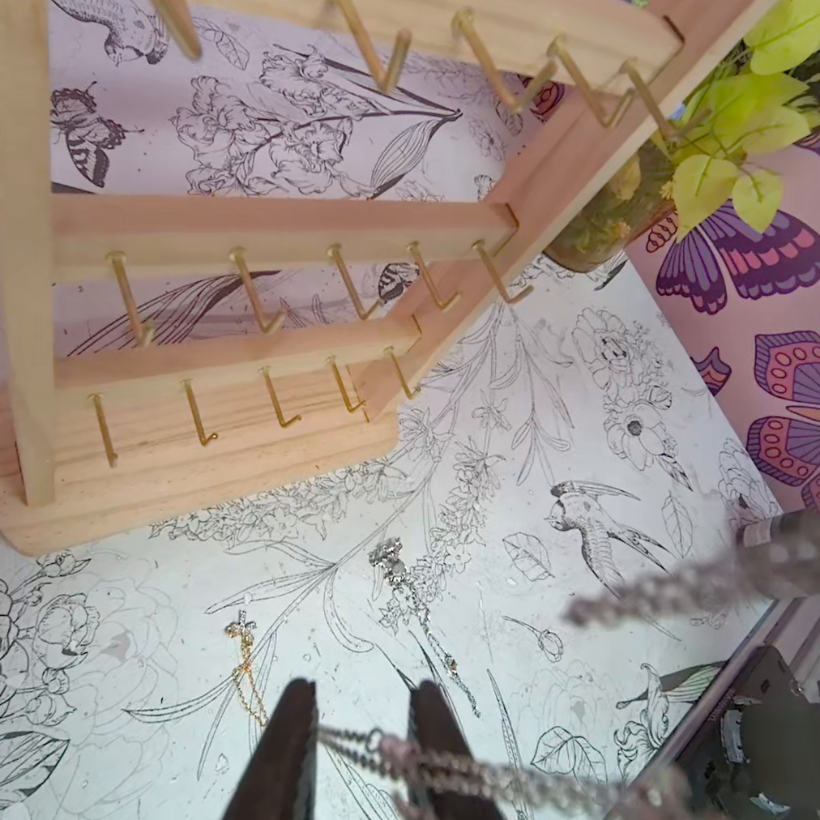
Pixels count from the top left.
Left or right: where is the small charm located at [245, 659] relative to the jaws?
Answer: left
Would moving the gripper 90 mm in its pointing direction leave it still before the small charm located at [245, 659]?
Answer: yep
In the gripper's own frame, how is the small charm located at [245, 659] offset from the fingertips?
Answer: 67 mm left / 165 mm down / 146 mm forward
